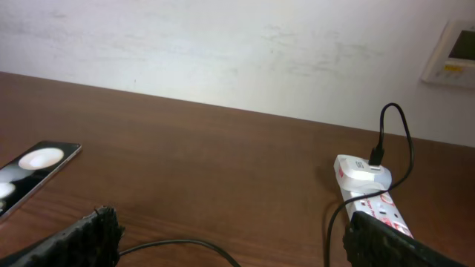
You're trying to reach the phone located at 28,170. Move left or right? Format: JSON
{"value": "left"}
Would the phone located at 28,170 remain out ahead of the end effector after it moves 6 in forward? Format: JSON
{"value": true}
